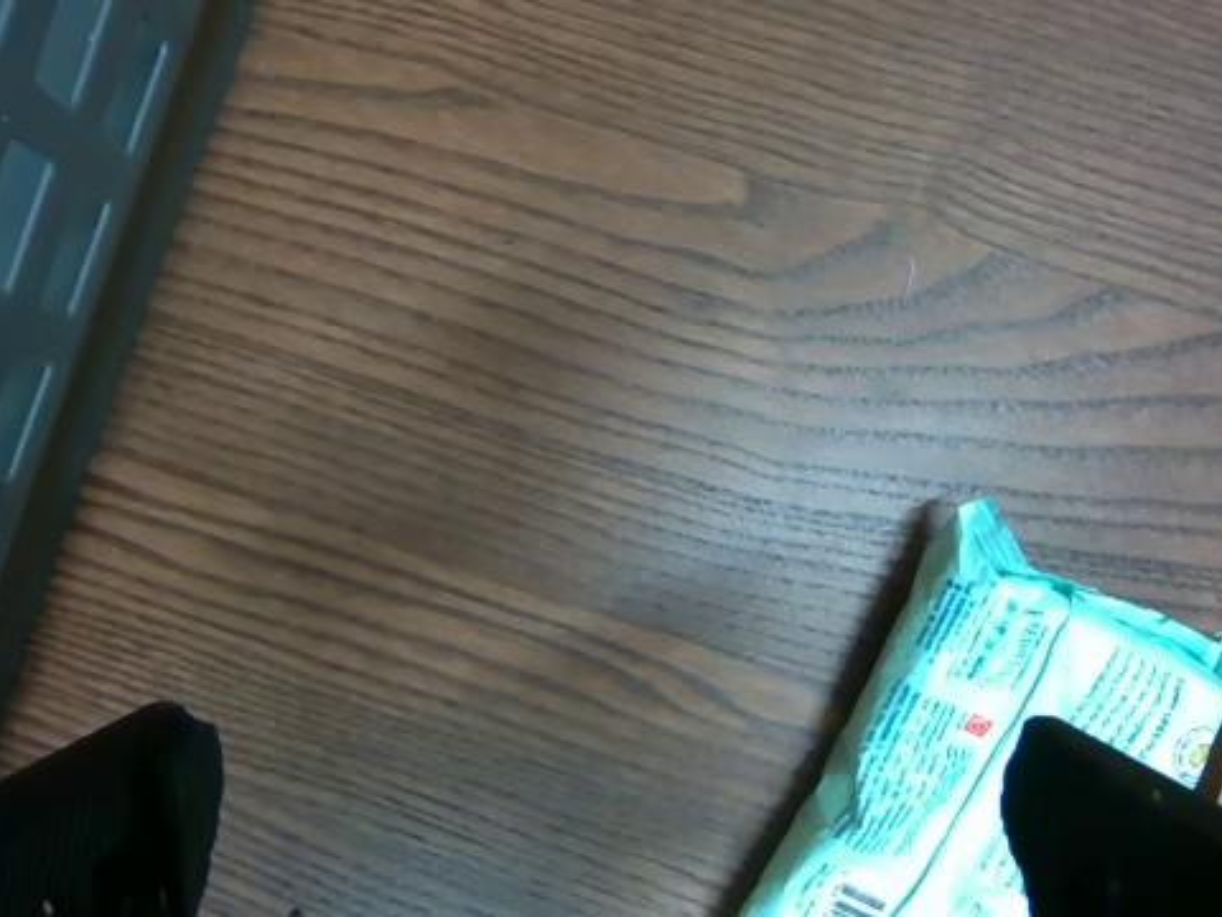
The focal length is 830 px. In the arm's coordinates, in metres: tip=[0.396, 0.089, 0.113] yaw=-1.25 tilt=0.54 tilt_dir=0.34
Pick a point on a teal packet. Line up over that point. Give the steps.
Teal packet: pixel (1017, 648)
Where the gripper would land: (606, 629)
Gap right in the picture ≈ 0.090 m
Gap up in the picture ≈ -0.001 m
Picture right, in the arm's axes = (cos(yaw), sin(yaw)) = (cos(-1.25), sin(-1.25)) = (0.315, -0.949)
Picture up, in the arm's axes = (-sin(yaw), cos(yaw)) = (0.949, 0.315)
Move = gap right × picture right + gap up × picture up = 0.090 × (0.315, -0.949) + (-0.001) × (0.949, 0.315) = (0.027, -0.086) m
New position = tip + move = (0.396, 0.089) + (0.027, -0.086) = (0.423, 0.003) m
Length of the move = √(0.027² + (-0.086)²) = 0.090 m
Lined up already (within 0.02 m)? 0.090 ≥ 0.02, so no
